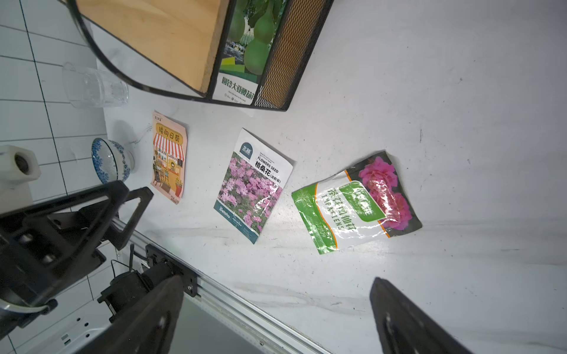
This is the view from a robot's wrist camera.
Q1. Please estimate the fingertips' distance from the seed bag seen at (355, 208). Give it in inches.
A1. 8.4 inches

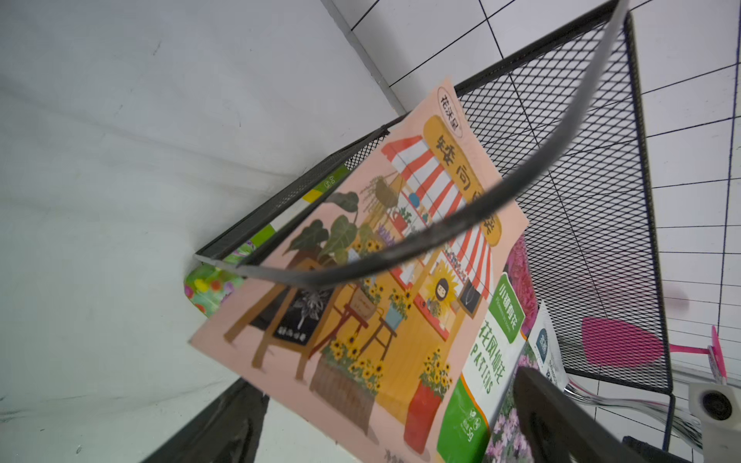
Q2. Please estimate the fingertips' distance from the sunflower bag seen at (361, 352). Give it in inches.
A2. 0.5 inches

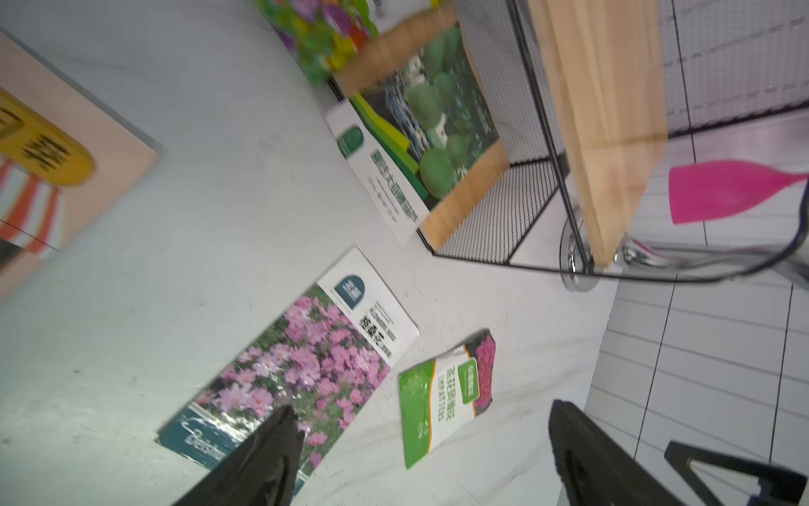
Q3. Please estimate the fingertips' distance from the green packet seen at (445, 388). Give it in inches.
A3. 10.8 inches

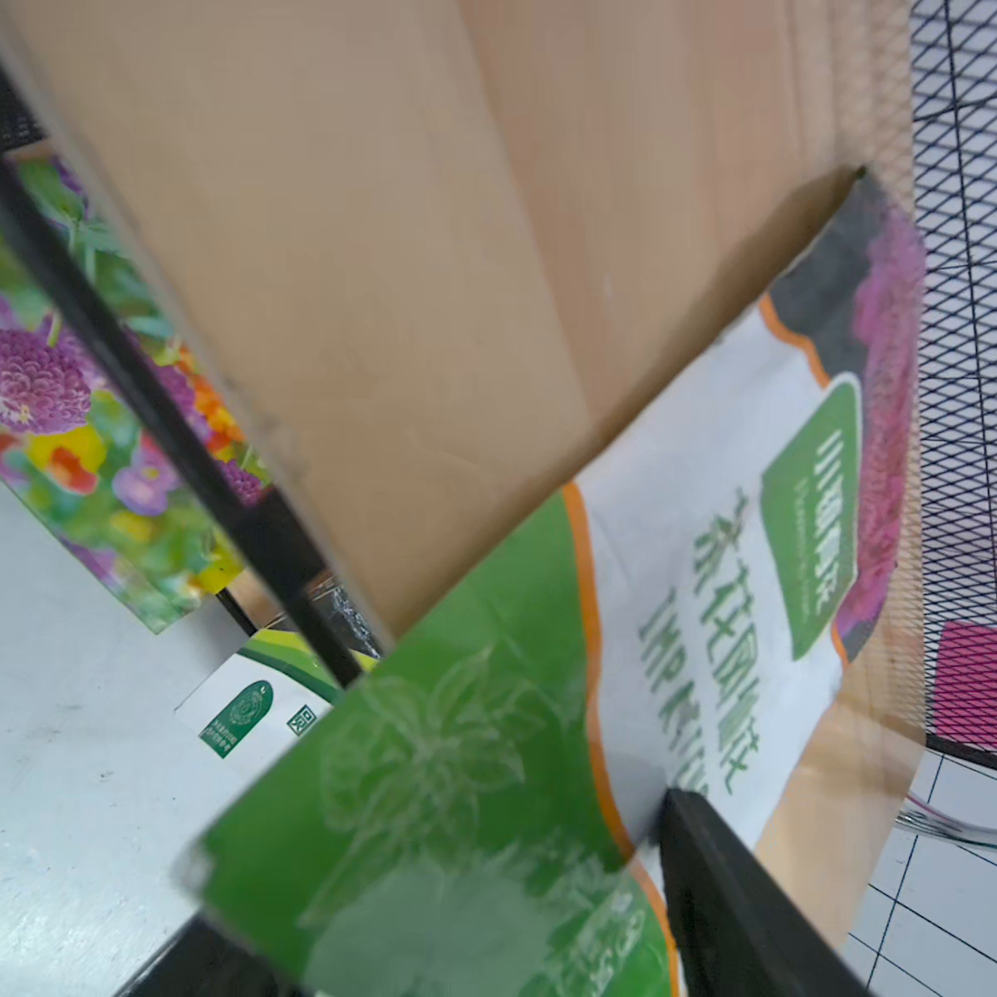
Q4. Please estimate the fingertips' distance from the green packet seen at (327, 874). Give it in inches.
A4. 1.9 inches

